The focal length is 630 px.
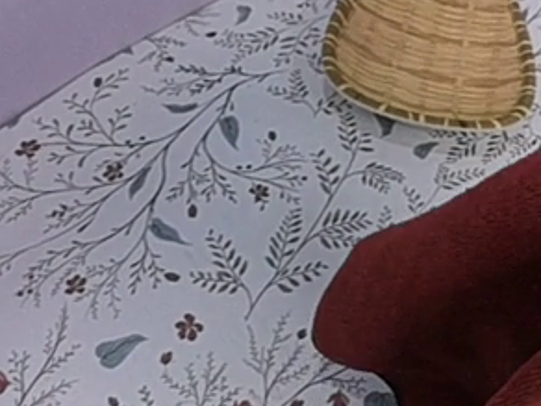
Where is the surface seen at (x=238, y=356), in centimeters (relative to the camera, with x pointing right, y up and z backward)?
(-2.0, -9.1, -36.7)

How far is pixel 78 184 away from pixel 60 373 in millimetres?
138

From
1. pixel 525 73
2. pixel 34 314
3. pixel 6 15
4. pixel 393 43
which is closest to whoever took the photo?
pixel 34 314

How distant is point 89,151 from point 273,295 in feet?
0.58

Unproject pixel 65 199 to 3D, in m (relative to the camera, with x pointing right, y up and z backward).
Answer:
(-0.144, 0.003, -0.431)

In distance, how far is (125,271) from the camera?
0.40m

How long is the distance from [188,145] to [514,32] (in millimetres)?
283

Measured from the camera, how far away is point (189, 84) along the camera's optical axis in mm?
490

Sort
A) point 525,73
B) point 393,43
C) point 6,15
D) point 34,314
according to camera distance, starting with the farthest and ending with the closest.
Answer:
point 393,43 → point 525,73 → point 6,15 → point 34,314

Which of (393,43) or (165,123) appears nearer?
(165,123)

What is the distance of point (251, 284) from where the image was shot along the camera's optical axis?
0.39 metres

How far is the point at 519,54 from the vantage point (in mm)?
475

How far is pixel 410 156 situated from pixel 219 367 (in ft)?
0.67

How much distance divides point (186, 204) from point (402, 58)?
0.21 m

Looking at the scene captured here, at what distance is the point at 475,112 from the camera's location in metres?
0.45

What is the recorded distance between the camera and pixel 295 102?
0.48 metres

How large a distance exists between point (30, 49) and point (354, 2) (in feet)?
0.86

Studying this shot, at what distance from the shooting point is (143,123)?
1.535 feet

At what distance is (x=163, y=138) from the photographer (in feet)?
1.51

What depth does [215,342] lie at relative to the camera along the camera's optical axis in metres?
0.37

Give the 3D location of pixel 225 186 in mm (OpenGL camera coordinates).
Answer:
(-31, 11, -436)

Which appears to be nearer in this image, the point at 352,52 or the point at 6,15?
the point at 6,15
